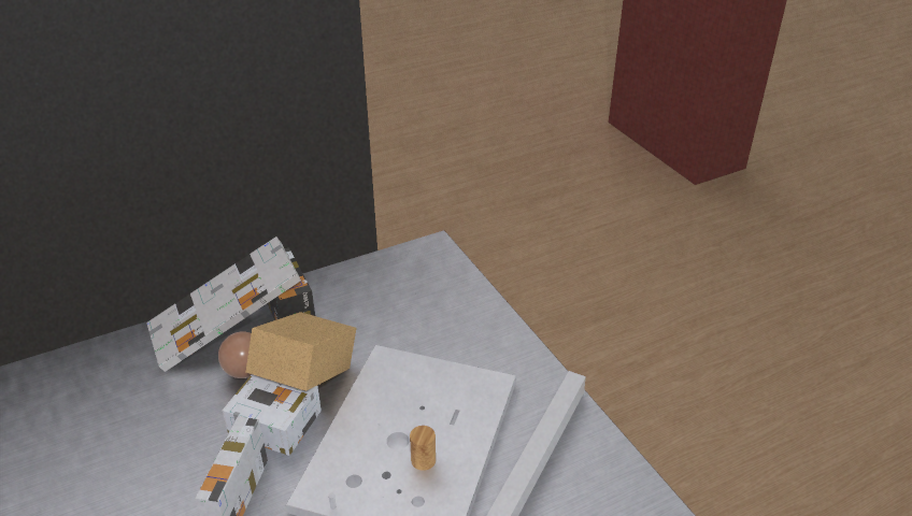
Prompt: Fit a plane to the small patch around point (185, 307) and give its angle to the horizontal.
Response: approx. 24 deg

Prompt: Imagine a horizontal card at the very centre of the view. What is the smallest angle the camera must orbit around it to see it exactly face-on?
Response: approx. 52 deg

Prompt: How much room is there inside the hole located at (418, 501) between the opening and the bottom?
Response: approx. 6mm

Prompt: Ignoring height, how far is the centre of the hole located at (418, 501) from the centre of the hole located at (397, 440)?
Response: approx. 64mm

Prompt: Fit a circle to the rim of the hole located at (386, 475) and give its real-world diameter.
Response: approx. 8mm

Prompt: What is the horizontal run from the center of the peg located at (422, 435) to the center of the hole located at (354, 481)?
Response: approx. 59mm

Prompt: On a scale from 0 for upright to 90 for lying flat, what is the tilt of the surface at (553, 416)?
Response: approx. 90 deg

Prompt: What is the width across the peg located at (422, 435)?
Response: approx. 21mm

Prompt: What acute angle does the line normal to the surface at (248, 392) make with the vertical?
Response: approx. 0 deg

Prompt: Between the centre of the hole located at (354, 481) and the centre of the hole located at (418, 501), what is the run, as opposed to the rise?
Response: approx. 56mm

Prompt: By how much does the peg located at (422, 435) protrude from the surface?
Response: approx. 31mm

